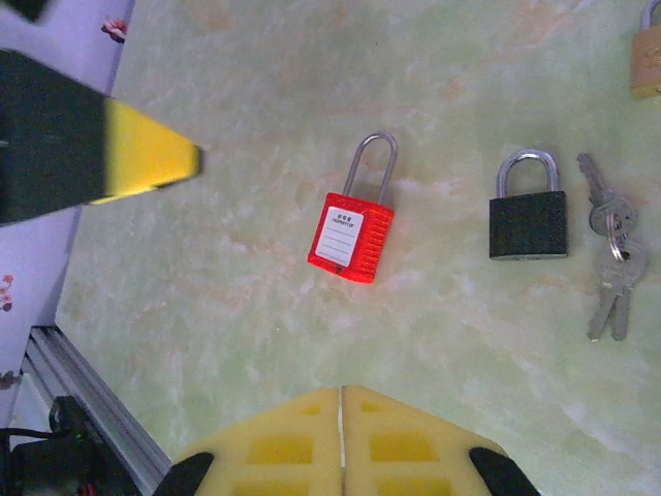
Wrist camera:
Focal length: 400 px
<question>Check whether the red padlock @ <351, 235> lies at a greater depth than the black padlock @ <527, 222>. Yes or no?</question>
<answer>Yes</answer>
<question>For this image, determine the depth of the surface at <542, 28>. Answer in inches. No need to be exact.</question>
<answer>Approx. 8 inches</answer>
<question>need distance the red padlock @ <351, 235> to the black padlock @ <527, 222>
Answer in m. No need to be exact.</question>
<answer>Approx. 0.09 meters</answer>
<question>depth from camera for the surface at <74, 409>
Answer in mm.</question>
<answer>Approx. 462 millimeters</answer>
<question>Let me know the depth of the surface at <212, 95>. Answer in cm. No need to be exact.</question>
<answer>Approx. 39 centimeters</answer>
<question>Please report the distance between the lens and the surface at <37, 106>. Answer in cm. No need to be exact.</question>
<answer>Approx. 14 centimeters</answer>
